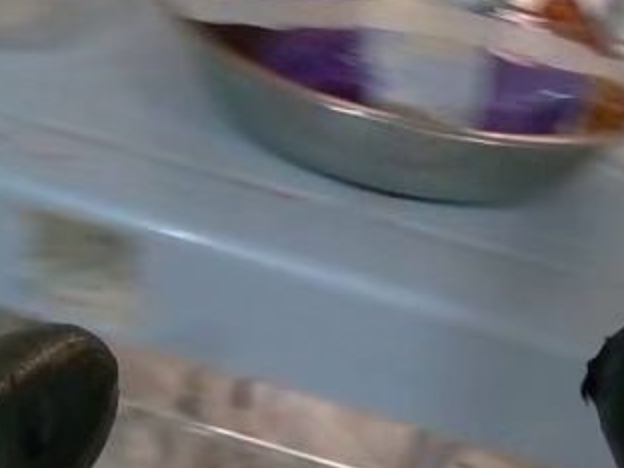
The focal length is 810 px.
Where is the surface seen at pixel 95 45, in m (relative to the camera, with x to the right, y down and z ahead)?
(-0.074, -0.064, 0.283)

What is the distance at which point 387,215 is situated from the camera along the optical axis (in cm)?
22.3

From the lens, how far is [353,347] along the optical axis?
0.633 ft

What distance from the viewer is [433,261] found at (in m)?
0.206

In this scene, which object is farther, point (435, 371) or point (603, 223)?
point (603, 223)

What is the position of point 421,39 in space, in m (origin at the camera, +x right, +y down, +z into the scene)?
(0.034, -0.060, 0.263)

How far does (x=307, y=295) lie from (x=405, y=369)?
0.029 m

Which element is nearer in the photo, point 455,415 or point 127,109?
point 455,415

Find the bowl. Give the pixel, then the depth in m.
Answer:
[415,87], 0.248 m

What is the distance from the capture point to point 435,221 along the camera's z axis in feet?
0.738

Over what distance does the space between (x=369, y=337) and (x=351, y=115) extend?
0.061 metres

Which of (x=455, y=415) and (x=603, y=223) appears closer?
(x=455, y=415)

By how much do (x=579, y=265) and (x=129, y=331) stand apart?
4.71 inches

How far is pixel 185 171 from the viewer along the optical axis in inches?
8.82

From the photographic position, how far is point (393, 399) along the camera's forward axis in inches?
7.73

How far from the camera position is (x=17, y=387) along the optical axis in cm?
7.7

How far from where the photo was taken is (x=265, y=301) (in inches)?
7.63

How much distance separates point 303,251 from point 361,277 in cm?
1.6
